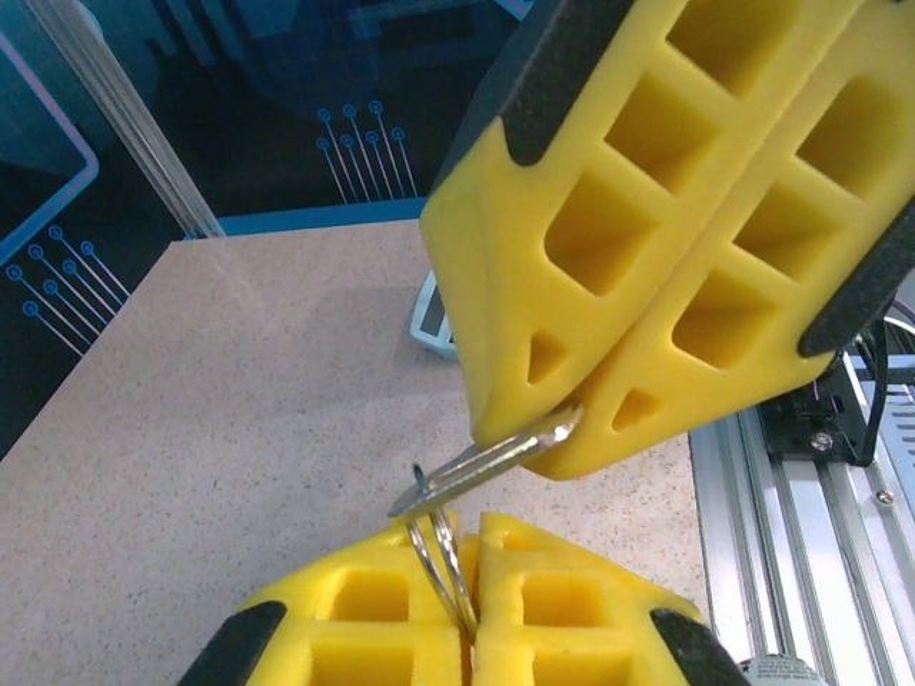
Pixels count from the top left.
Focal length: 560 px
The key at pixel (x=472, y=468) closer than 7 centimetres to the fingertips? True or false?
true
